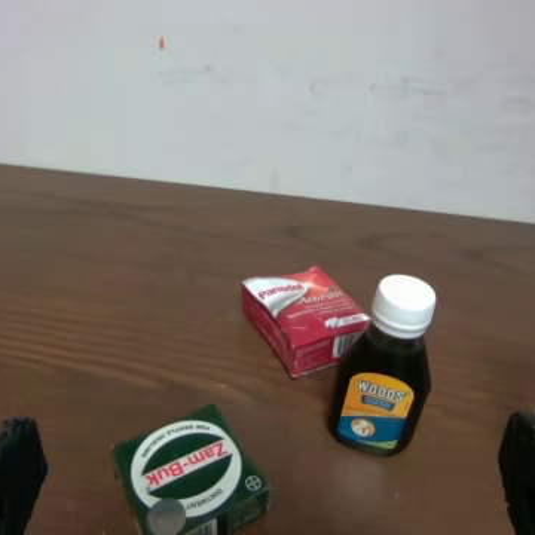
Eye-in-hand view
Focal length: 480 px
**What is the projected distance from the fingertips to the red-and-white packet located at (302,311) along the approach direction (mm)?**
229mm

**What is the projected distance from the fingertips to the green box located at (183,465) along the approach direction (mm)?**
106mm

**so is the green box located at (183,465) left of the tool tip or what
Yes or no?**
yes

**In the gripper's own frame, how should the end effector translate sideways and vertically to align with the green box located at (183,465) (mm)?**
39mm left, then 127mm down

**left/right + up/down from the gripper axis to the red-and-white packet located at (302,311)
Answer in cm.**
3.0cm right, then 10.9cm down

